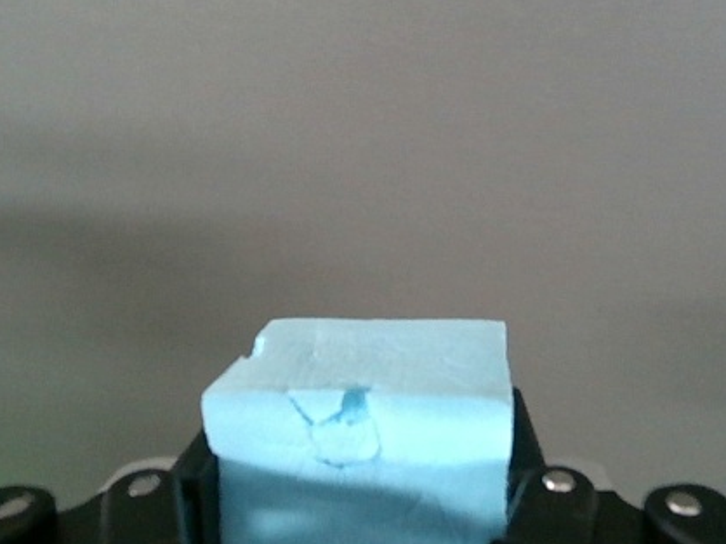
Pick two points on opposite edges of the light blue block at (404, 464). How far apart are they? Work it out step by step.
Real size: about 5.3 cm
Edge pixels: (221, 464), (508, 464)
Size in pixels = 508 - 221 = 287 px
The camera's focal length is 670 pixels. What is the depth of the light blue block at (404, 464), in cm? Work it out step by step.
Depth = focal length * real size / size in pixels = 670 * 5.3 / 287 = 12.4 cm
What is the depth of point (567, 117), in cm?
48.5
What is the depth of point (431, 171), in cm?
50.4
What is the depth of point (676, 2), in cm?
46.0
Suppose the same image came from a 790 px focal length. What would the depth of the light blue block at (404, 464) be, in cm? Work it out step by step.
Depth = focal length * real size / size in pixels = 790 * 5.3 / 287 = 14.6 cm
